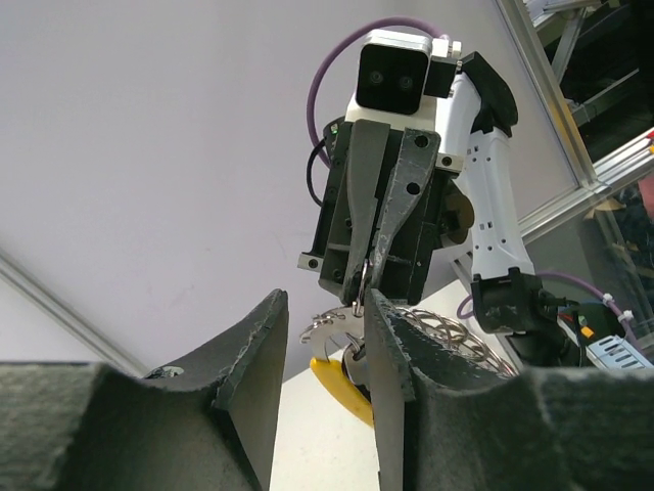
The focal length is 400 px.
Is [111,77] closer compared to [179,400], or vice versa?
[179,400]

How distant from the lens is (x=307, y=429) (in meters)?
0.719

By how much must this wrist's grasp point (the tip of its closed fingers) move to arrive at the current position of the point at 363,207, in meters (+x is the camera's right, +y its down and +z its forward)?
(0.018, -0.039, 0.051)

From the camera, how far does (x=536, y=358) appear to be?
514 millimetres

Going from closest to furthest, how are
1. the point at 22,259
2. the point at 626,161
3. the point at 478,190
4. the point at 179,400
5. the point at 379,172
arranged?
the point at 179,400 → the point at 379,172 → the point at 478,190 → the point at 626,161 → the point at 22,259

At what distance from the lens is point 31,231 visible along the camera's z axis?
2.499 feet

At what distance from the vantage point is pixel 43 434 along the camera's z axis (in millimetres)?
31

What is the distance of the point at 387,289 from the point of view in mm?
225

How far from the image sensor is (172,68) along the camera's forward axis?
62.6 cm

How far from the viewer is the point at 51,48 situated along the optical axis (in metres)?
0.611

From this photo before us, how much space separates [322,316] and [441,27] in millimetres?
619

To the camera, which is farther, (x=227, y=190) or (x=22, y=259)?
(x=22, y=259)

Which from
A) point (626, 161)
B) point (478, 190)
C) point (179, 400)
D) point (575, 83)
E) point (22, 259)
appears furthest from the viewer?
point (575, 83)

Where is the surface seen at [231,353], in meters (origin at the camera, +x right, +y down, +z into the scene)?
(-0.021, 0.022, 0.085)

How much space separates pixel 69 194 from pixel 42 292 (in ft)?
0.800

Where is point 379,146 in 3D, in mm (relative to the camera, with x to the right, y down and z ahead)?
(29, -58, 226)

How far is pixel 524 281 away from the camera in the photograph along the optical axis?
1.530 feet

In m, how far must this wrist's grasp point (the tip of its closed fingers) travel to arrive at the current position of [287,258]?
0.648

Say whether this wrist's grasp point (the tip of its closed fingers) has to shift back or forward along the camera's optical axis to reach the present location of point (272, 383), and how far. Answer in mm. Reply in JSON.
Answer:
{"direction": "back", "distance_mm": 48}

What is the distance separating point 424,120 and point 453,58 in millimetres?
40

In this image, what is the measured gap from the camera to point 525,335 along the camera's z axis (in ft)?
1.642

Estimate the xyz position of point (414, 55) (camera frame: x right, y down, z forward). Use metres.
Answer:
(0.050, -0.112, 0.230)

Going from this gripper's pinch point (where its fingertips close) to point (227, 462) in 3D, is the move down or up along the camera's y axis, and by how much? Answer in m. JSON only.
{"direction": "down", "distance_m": 0.017}

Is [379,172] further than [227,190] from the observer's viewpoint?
No

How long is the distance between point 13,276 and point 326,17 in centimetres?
77.1

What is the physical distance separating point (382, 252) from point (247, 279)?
665 mm

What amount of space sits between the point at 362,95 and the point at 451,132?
0.221 metres
